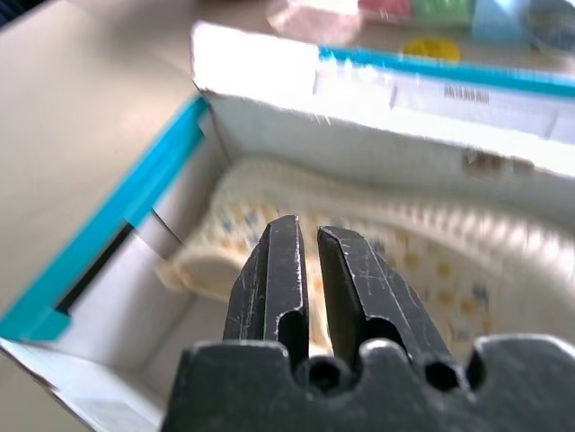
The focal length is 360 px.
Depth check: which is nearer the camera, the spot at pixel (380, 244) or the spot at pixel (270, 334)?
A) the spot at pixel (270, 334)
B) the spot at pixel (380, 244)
A
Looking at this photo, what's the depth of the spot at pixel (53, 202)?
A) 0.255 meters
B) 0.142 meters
A
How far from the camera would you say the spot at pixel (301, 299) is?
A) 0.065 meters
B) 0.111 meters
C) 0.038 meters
A
